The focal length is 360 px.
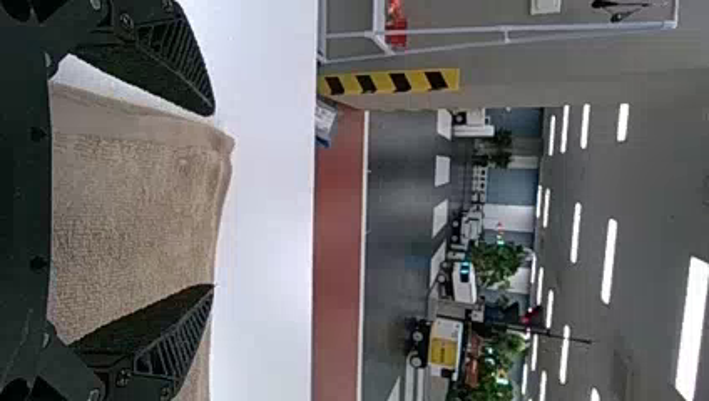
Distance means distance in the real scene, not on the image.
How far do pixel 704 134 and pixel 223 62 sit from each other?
435.1cm

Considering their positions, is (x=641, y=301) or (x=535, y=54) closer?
(x=535, y=54)

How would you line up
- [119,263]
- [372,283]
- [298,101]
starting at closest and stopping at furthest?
[119,263], [298,101], [372,283]

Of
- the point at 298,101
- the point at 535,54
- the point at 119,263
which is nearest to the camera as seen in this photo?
the point at 119,263

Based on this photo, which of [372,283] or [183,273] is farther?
[372,283]

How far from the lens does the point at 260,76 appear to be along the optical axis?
30.4cm

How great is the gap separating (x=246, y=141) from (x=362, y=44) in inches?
70.57

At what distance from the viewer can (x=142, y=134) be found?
204 mm

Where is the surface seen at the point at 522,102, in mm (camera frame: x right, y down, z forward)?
(1027, -590, 2205)

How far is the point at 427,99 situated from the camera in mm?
2221

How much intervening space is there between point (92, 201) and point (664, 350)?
16.310 ft

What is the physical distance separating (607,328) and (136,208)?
6638mm

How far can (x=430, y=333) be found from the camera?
5169mm

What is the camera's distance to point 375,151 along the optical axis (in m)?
3.301

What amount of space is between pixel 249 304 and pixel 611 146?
22.455ft

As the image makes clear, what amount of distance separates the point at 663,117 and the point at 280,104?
5.116m

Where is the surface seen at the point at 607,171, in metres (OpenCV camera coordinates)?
(4.073, -0.447, 5.775)

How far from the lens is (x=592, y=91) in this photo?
1871 mm

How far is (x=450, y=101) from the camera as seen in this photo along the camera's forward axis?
2.222 meters

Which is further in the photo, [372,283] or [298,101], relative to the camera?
[372,283]

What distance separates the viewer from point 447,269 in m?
7.671

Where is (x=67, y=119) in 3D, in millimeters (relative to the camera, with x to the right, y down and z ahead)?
(-137, -38, 171)

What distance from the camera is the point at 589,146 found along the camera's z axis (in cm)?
698.8
